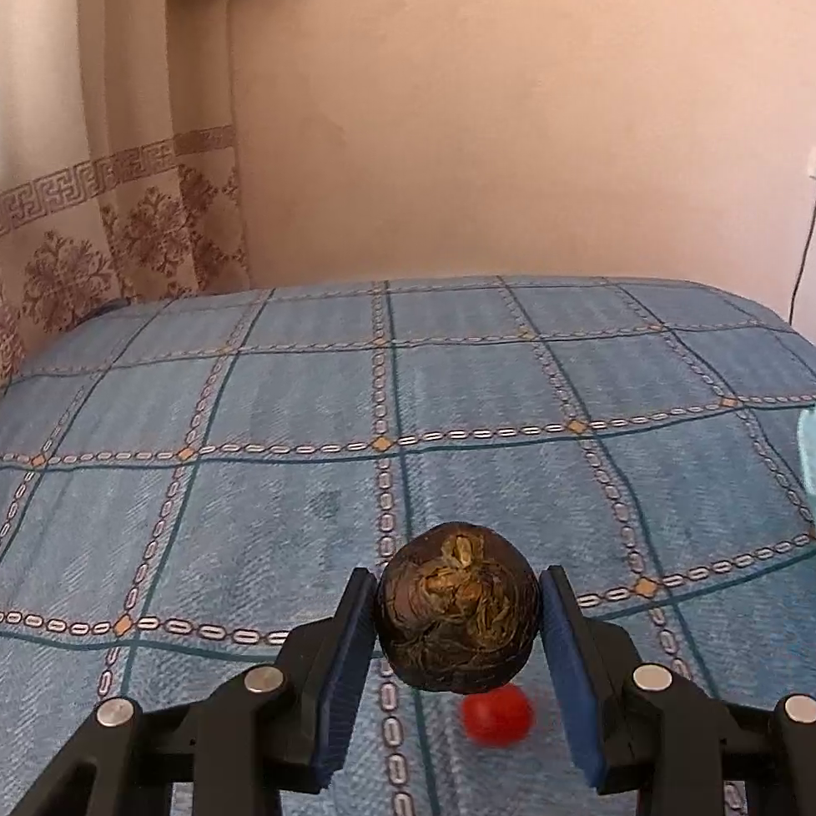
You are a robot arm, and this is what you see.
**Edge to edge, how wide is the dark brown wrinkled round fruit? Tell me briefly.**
About 3.6cm across.

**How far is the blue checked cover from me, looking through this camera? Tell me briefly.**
Depth: 27.0cm.

